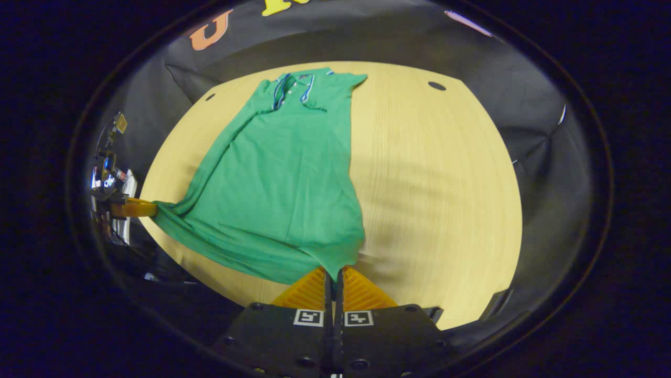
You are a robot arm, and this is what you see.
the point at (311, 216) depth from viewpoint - 21 centimeters.
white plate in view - Nope.
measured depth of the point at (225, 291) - 17 centimeters.
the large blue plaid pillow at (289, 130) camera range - Large blue plaid pillow not visible.
